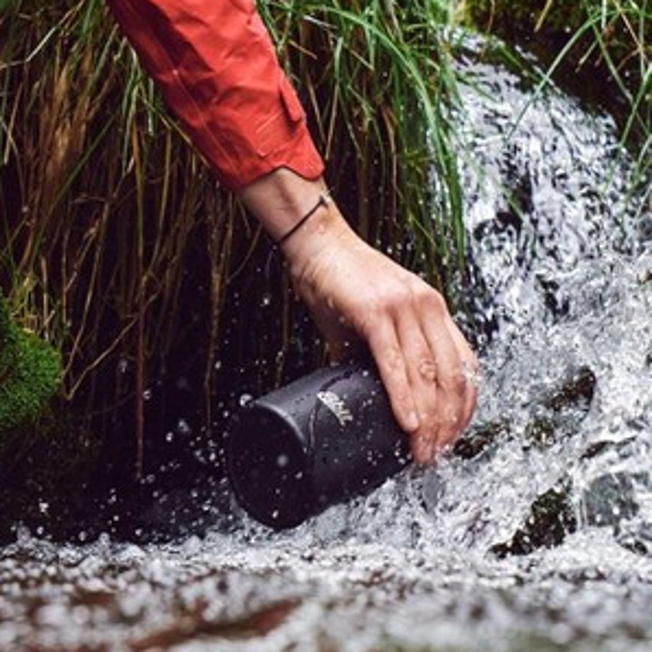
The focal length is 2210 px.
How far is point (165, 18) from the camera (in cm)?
167.3
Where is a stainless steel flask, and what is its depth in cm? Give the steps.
Location: (313, 445)
Opposite edges: (235, 493), (388, 401)
Apparent size = sqrt((388 - 235)^2 + (493 - 401)^2) = 179 px
Actual size: about 13.0 cm
Distance from the camera = focal length * actual size / apparent size = 2210 * 13.0 / 179 = 160.5 cm
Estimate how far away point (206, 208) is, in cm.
210.4
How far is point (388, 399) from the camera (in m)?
1.629
